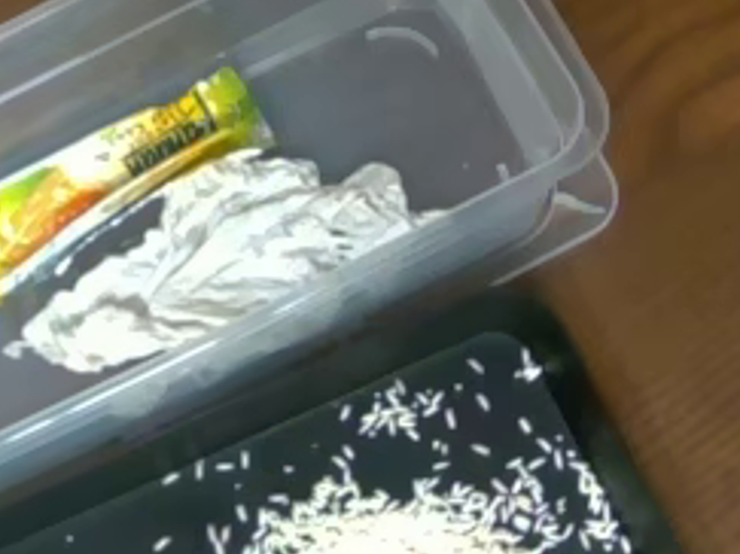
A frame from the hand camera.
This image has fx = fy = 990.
**If I'm looking through this camera, how far away is the spot at pixel x=376, y=208?**
38.4 centimetres

**What's the distance to the spot at pixel x=41, y=312 from the camera position?**
38.8 centimetres

**Looking at this photo, what's the depth of the spot at pixel x=461, y=263?**
38.0 centimetres

